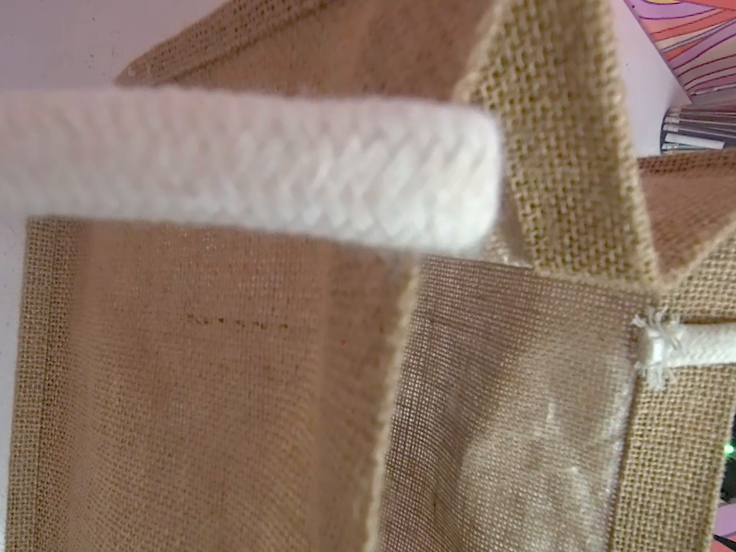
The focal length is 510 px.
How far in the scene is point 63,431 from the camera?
20.1cm

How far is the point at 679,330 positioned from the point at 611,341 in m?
0.022

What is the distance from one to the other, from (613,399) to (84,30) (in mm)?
274

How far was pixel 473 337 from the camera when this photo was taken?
0.237 metres

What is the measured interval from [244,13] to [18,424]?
19.5cm

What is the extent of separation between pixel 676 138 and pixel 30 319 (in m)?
0.789

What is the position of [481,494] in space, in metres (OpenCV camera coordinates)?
(0.048, 0.088, 0.216)

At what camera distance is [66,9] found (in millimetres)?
230

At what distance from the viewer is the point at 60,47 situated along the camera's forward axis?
22.8cm

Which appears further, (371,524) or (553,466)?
(553,466)

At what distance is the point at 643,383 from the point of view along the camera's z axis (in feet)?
0.653

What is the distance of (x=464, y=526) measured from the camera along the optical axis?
21.9cm

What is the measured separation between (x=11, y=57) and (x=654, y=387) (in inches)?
11.44

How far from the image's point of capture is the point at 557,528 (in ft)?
0.668

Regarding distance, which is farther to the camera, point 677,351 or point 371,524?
point 677,351

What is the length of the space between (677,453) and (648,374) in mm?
28

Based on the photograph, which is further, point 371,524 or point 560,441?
point 560,441

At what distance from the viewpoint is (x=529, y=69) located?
82 millimetres

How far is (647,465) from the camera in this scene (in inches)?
7.73

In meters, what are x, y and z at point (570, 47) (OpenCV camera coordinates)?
(0.028, -0.030, 0.079)

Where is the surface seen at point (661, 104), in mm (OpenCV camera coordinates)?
(390, -213, 750)
